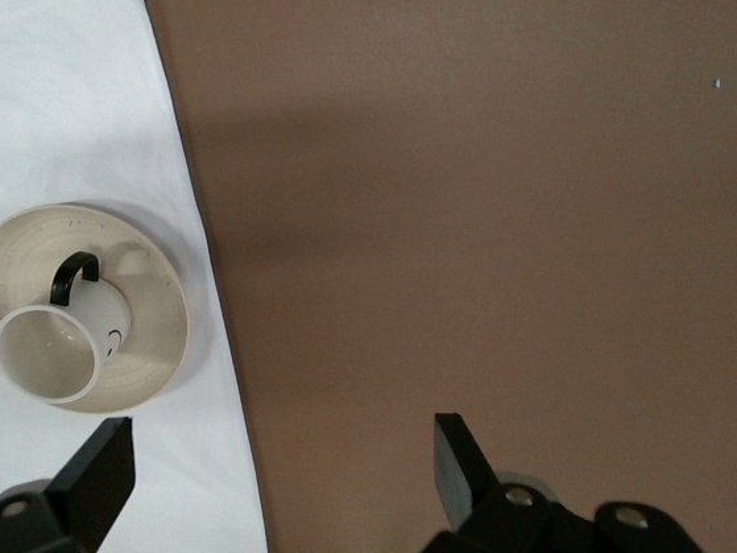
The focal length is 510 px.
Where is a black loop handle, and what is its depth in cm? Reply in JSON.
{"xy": [85, 261], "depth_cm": 46.5}
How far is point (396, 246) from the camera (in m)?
0.501
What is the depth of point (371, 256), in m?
0.505
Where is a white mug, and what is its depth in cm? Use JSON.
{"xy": [53, 347], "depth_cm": 52.0}
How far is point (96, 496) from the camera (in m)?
0.125
